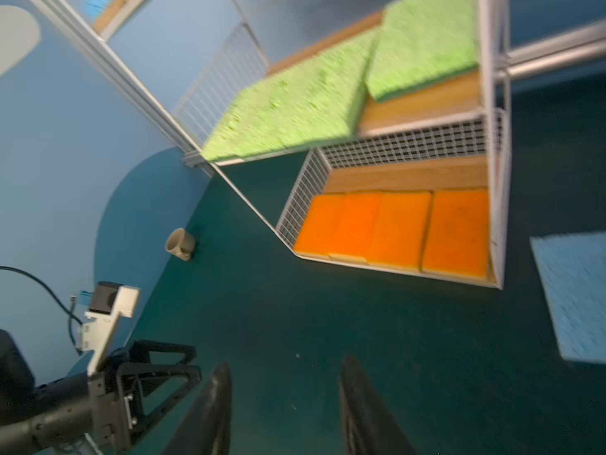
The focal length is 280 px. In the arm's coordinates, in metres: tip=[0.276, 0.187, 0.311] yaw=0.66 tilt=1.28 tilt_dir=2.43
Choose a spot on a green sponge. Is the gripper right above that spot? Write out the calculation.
Green sponge: pixel (301, 107)
Where the gripper would land: (440, 452)
Error right in the image ≈ 0.008 m (as if seen from straight overhead; perspective puts the point's pixel left of the landing spot)
Error up in the image ≈ 0.216 m
Image right, in the arm's axes = (cos(yaw), sin(yaw)) = (cos(0.66), sin(0.66)) = (0.790, 0.613)
Image up, in the arm's axes = (-sin(yaw), cos(yaw)) = (-0.613, 0.790)
Move = error right × image right + error up × image up = 0.008 × (0.790, 0.613) + 0.216 × (-0.613, 0.790) = (-0.126, 0.176) m
New position = tip + move = (0.276, 0.187) + (-0.126, 0.176) = (0.150, 0.363) m
Distance to move = √((-0.126)² + 0.176²) = 0.216 m
Lined up (within 0.02 m)? 0.216 ≥ 0.02, so no
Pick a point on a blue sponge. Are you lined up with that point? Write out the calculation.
Blue sponge: pixel (590, 318)
Where the gripper would land: (440, 452)
Error right in the image ≈ 0.167 m
Error up in the image ≈ 0.083 m
Image right, in the arm's axes = (cos(yaw), sin(yaw)) = (cos(0.66), sin(0.66)) = (0.790, 0.613)
Image up, in the arm's axes = (-sin(yaw), cos(yaw)) = (-0.613, 0.790)
Move = error right × image right + error up × image up = 0.167 × (0.790, 0.613) + 0.083 × (-0.613, 0.790) = (0.081, 0.168) m
New position = tip + move = (0.276, 0.187) + (0.081, 0.168) = (0.357, 0.355) m
Distance to move = √(0.081² + 0.168²) = 0.187 m
Lined up (within 0.02 m)? 0.187 ≥ 0.02, so no
